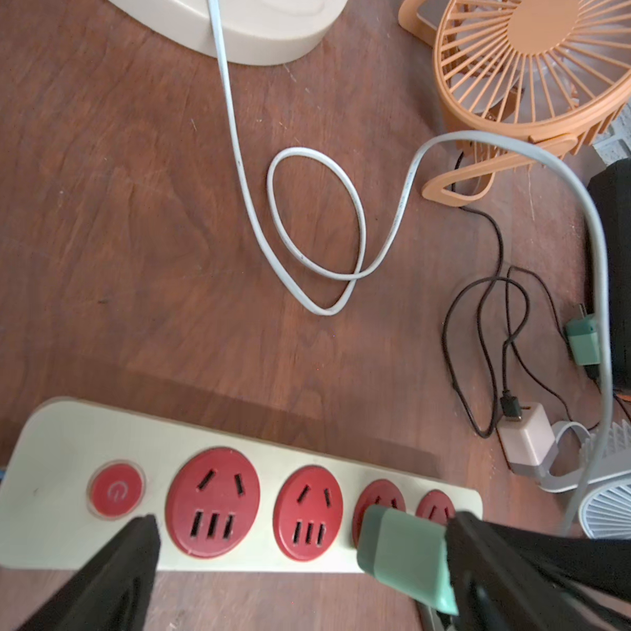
Q1. side-to-side offset of the cream power strip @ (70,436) from fingertips
Reply in plain English.
A1. For the cream power strip: 2.8 in left.

Q2. What distance is the cream power strip from the camera at? Reply in plain English.
A2. 4.3 in or so.

Q3. Gripper aimed at the green plug, within 1 in? (Y/N)
A3. N.

Q4. what's the forward distance to the green plug from the fingertips along the gripper's pointing direction
Reply in plain English.
A4. Looks like 1.3 in.

